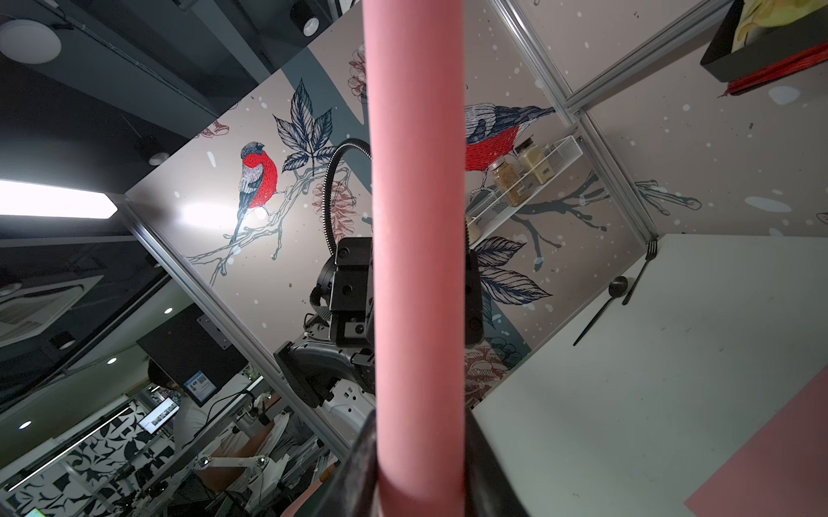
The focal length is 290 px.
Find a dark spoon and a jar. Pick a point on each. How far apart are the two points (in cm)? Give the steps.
Dark spoon: pixel (619, 284), depth ≈ 70.6 cm
Jar: pixel (530, 157), depth ≈ 69.4 cm
Offset in the image plane ≈ 36.1 cm
Depth offset = 70.6 - 69.4 = 1.2 cm
Distance = sqrt(offset in the image plane^2 + depth offset^2) = sqrt(36.1^2 + 1.2^2) = 36.1 cm
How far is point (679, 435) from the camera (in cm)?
41.6
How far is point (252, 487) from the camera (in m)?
1.205
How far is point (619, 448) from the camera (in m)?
0.455
